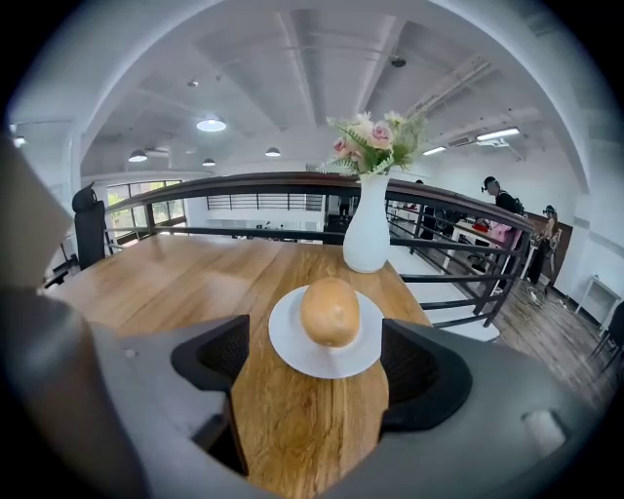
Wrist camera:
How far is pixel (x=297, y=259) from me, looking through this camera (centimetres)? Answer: 36.5 cm.
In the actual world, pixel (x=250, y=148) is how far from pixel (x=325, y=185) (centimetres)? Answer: 553.1 cm.
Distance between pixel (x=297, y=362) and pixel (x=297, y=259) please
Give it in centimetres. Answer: 25.2 cm.
